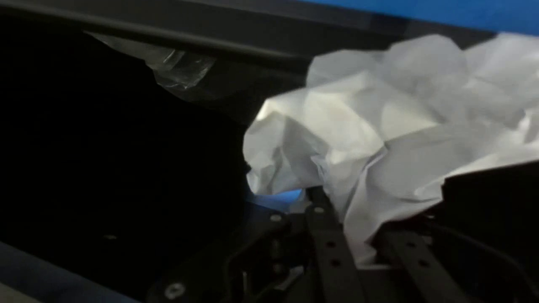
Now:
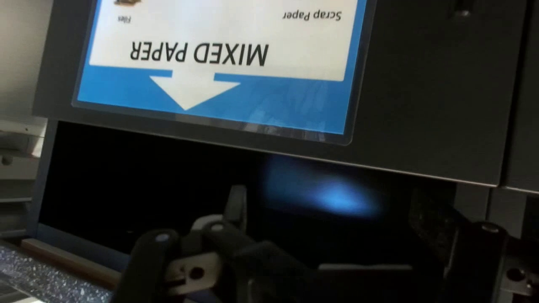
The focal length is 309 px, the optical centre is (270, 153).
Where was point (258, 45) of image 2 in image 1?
out of view
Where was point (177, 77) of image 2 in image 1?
out of view
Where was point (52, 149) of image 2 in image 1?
out of view
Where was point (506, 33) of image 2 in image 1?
out of view
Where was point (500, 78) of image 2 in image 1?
out of view
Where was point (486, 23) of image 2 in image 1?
out of view
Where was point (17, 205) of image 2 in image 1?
out of view
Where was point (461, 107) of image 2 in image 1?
out of view
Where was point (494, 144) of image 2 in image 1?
out of view
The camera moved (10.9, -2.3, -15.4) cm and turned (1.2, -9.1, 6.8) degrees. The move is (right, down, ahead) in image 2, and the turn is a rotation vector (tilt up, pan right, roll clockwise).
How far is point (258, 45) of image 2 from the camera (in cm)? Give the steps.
Same point in image 1: out of view, so can't triangulate
Estimated depth: about 25.3 cm
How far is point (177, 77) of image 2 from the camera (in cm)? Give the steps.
Same point in image 1: out of view, so can't triangulate
Estimated depth: about 28.1 cm
